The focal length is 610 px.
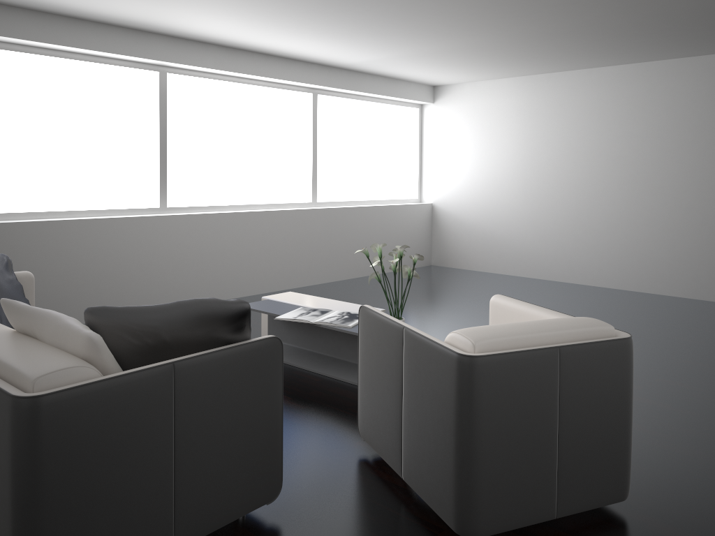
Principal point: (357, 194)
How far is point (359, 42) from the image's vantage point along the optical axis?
577 centimetres

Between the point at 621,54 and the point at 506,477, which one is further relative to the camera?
the point at 621,54

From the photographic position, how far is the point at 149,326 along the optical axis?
6.78 ft

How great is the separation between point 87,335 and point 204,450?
0.54 meters

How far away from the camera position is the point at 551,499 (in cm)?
213

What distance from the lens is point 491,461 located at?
2029 millimetres

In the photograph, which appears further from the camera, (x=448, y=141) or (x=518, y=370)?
(x=448, y=141)

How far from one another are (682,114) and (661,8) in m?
2.24

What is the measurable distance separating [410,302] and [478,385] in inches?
161

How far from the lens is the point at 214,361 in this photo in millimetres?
2030

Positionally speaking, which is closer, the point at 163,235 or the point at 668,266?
the point at 163,235

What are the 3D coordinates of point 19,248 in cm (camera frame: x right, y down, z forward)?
(-259, 42, 472)

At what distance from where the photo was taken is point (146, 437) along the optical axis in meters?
1.85

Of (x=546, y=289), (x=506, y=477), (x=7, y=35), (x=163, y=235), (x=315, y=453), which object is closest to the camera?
(x=506, y=477)

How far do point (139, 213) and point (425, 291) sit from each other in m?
3.05

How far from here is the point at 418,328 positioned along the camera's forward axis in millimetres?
5033

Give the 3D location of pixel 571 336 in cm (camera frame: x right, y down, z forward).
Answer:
(77, 51, 222)

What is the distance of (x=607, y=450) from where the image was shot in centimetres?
222

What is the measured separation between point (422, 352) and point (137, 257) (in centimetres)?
385

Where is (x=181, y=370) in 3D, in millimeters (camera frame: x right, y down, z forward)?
(-554, 555, 1939)

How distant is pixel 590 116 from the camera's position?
23.2 feet

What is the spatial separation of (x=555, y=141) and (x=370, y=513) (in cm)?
588

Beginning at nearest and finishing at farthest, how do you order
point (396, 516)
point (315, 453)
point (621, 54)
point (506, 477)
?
point (506, 477), point (396, 516), point (315, 453), point (621, 54)
